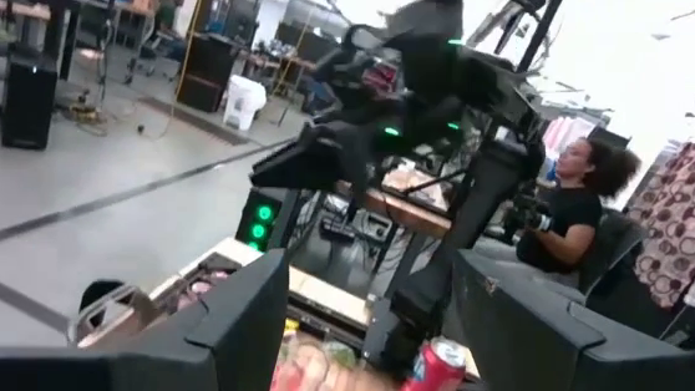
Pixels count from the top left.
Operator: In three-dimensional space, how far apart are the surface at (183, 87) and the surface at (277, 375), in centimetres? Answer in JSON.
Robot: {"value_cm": 536.9}
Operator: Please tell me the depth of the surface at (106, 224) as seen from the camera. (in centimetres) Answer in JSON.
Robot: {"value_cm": 233.9}
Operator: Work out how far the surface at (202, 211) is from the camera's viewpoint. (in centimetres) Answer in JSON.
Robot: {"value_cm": 295.9}
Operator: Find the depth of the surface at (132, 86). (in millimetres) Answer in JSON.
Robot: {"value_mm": 5252}
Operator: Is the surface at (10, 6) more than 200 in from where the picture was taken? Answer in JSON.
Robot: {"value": false}
